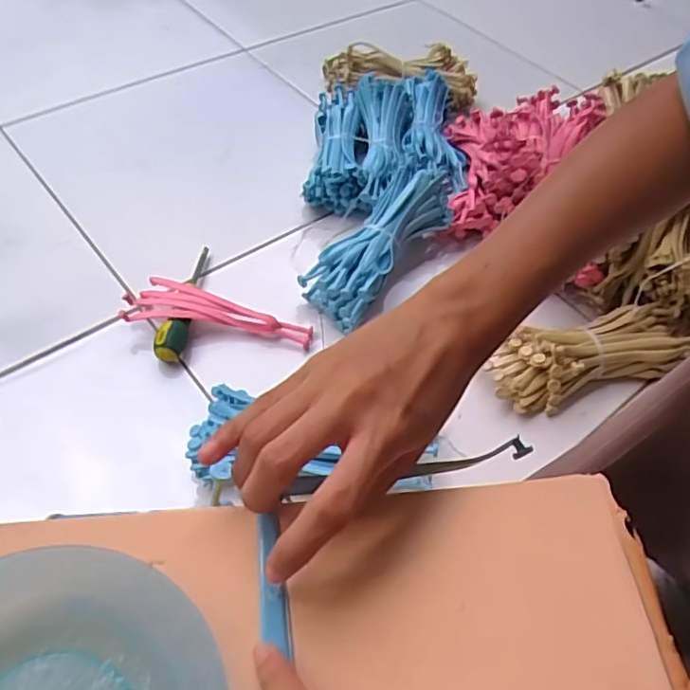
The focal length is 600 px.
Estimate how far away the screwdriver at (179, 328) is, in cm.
64.8
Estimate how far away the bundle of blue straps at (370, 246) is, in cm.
68.2
